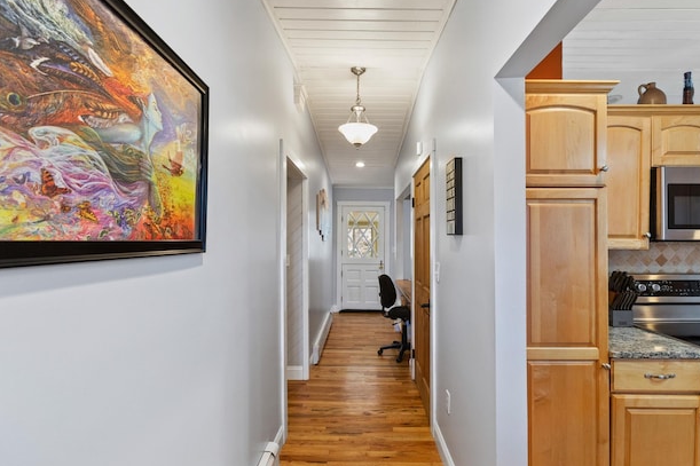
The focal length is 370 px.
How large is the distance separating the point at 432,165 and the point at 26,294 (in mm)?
2281

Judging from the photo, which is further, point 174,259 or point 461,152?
point 461,152

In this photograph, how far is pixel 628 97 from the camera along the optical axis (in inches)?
104

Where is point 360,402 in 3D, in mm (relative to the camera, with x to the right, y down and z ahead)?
(84, 1380, 3028)

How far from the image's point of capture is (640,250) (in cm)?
223

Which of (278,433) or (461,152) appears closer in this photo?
(461,152)

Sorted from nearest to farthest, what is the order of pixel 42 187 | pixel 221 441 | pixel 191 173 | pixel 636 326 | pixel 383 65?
1. pixel 42 187
2. pixel 191 173
3. pixel 221 441
4. pixel 636 326
5. pixel 383 65

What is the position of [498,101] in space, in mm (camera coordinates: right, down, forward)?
(563, -499, 1396)

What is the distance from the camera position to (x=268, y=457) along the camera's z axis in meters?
1.87

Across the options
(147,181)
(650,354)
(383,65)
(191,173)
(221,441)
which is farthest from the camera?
(383,65)

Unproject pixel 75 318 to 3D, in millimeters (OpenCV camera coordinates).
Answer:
(-505, 157, 677)

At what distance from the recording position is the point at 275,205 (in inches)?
87.5

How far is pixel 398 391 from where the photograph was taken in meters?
3.27

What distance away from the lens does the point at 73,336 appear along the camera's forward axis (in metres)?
0.68

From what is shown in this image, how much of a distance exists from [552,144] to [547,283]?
608mm

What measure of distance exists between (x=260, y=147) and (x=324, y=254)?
359cm

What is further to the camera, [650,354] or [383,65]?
[383,65]

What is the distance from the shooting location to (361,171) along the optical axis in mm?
6136

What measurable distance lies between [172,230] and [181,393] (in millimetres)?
479

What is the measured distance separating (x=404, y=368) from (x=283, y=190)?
2.43 metres

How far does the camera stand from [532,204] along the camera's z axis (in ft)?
5.27

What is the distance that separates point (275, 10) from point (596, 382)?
2396 millimetres

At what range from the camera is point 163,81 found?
36.7 inches
